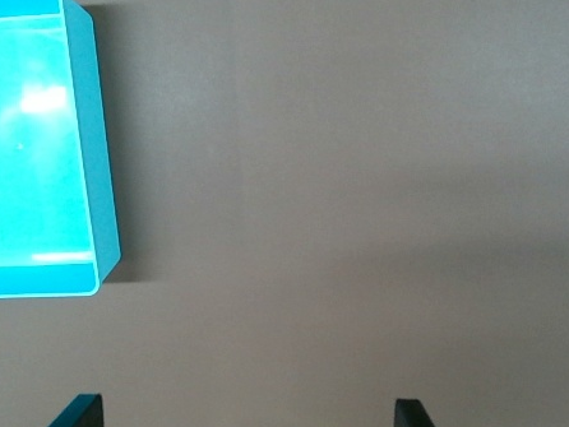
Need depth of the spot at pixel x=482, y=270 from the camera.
62.3 centimetres
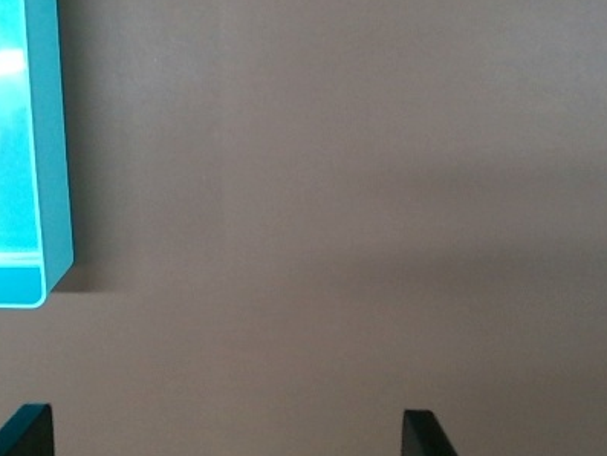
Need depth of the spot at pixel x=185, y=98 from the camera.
58.0 centimetres
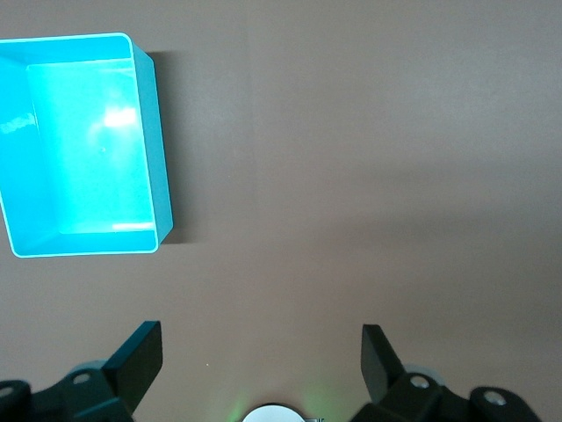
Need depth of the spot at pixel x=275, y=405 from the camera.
70.5 centimetres
